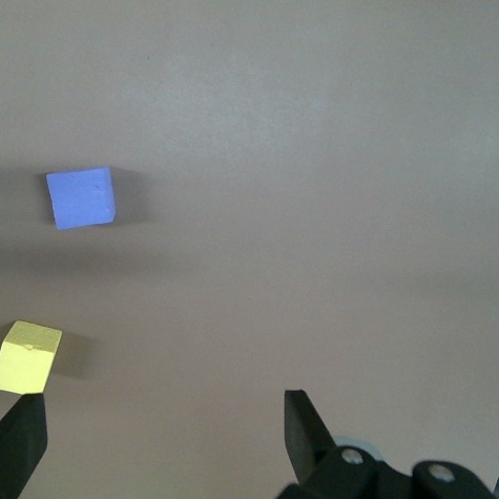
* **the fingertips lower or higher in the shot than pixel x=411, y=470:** higher
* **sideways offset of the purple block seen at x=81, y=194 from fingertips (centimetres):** left 10.4
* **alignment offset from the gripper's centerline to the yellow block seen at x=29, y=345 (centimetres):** left 17.6, down 8.7
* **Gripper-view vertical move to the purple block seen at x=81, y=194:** up
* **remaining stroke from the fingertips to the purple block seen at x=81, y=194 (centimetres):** 27.6
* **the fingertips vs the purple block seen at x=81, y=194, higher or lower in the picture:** lower
